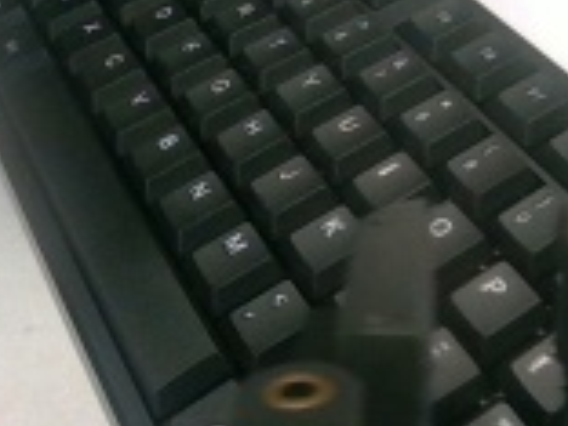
what depth is point column 271, row 132 at -> 19.3 cm
Which one's further back, point column 96, row 391 or point column 358, row 9? -> Point column 358, row 9
Let me know the depth of point column 395, row 71. -> 19.5 cm
Estimate how far from the lens point column 194, row 125 is. -> 20.6 cm
Please tell me the depth of point column 67, row 384 as seen from the camera. -> 18.7 cm
Depth estimate for point column 205, row 136, please. -> 20.0 cm
